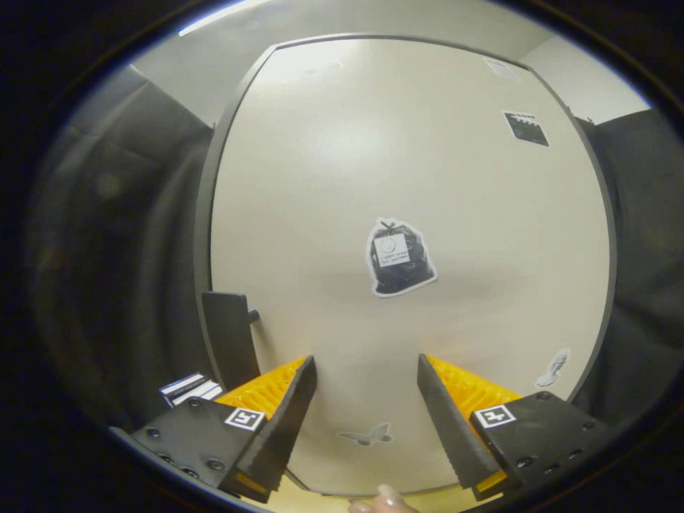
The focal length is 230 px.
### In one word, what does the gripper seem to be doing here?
Reaching

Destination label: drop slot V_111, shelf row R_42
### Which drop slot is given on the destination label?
The drop slot is V_111.

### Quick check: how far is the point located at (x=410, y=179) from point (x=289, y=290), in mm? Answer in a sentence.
The segment joining the point located at (x=410, y=179) and point (x=289, y=290) has a length of 119 mm.

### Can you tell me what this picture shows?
A fisheye view of a two-jawed gripper with orange and black fingers facing a pale panel that has several black-and-white cutout pictures on it, with dark cloth on both sides.

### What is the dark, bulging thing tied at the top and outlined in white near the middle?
It looks like a cutout picture of a black garbage bag.

